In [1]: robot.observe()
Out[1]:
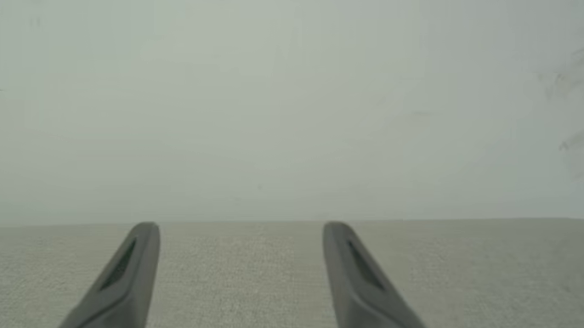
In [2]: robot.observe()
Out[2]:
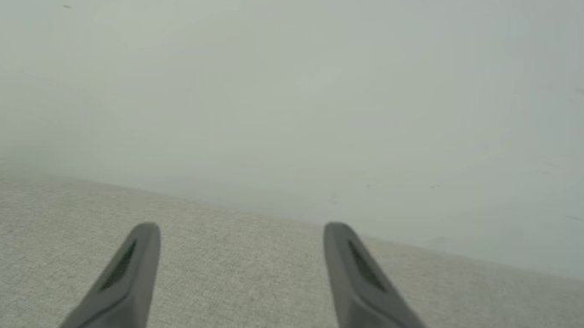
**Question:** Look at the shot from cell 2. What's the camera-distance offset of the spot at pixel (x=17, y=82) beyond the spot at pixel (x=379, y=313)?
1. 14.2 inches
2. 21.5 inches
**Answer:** 2. 21.5 inches

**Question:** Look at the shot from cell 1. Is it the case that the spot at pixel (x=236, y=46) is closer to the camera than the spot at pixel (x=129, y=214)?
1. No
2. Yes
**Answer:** 2. Yes

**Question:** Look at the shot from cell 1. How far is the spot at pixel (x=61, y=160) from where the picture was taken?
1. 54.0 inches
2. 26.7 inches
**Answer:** 2. 26.7 inches

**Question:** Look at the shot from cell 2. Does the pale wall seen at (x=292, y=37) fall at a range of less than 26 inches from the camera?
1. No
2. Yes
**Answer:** 2. Yes

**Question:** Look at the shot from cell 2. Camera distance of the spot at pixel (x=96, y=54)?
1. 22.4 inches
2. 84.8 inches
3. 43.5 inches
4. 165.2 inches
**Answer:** 1. 22.4 inches

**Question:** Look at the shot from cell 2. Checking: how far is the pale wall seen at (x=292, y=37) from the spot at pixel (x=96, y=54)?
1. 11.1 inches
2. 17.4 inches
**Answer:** 1. 11.1 inches

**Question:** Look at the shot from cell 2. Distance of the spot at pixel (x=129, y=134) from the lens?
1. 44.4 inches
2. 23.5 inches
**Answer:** 2. 23.5 inches

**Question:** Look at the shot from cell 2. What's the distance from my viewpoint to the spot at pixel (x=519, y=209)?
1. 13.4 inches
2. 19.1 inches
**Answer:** 2. 19.1 inches

